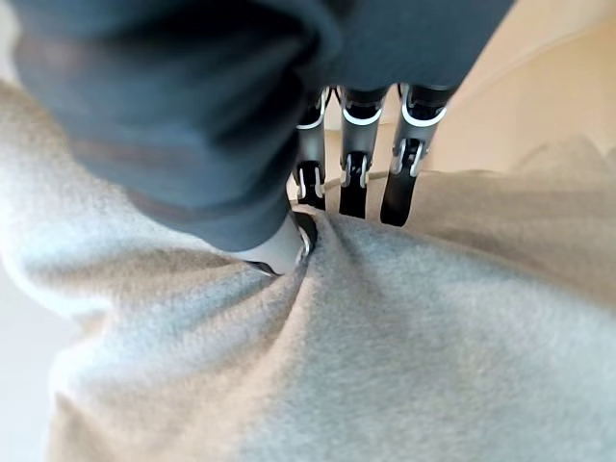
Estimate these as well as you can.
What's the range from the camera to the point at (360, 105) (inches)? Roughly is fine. 4
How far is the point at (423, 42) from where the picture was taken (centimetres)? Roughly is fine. 6
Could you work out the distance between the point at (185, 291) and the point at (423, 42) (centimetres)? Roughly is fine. 9
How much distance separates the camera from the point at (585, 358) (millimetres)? 117
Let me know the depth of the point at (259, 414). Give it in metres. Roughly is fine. 0.10
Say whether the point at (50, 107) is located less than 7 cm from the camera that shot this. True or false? True
